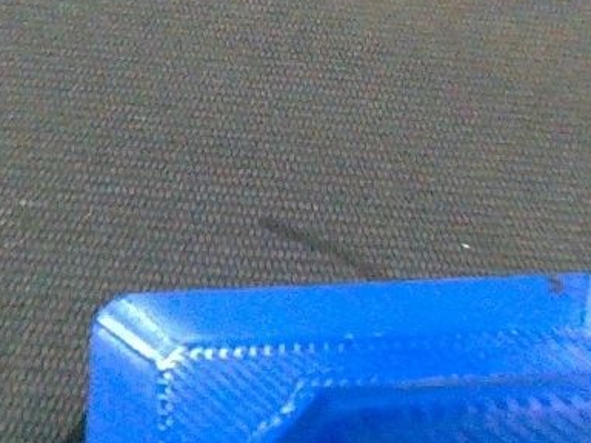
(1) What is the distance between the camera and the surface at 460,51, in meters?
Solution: 0.171 m
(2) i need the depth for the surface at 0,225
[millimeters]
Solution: 131 mm
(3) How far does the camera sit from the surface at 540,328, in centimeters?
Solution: 6.5 cm
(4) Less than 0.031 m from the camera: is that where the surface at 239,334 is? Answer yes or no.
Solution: No
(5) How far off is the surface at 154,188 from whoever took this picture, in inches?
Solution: 5.5 in
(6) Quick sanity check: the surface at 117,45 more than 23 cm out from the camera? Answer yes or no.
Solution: No
